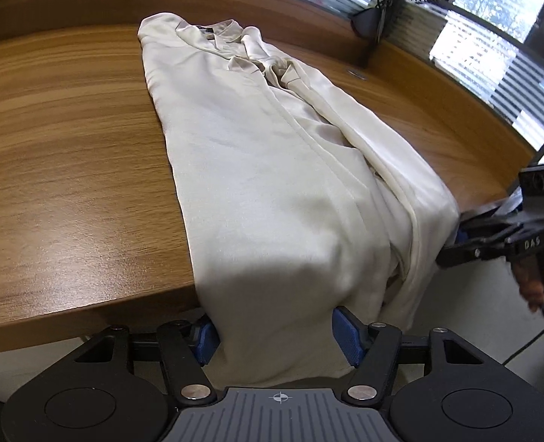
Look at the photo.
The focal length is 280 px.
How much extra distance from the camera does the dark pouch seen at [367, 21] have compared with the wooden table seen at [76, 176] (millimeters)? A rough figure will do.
509
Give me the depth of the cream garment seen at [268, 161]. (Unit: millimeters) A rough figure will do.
173
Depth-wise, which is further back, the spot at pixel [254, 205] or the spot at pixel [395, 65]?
spot at pixel [395, 65]
